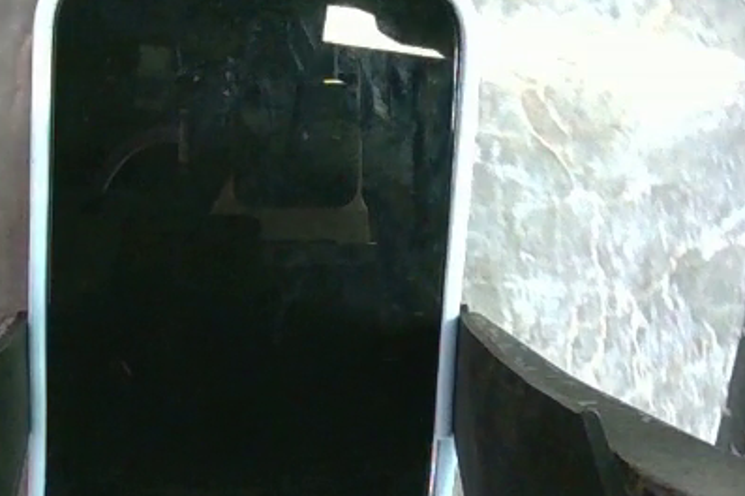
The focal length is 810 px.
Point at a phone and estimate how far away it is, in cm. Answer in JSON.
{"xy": [256, 91], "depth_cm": 13.8}
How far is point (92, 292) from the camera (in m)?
0.142
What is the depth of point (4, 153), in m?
0.151
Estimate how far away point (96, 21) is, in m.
0.137
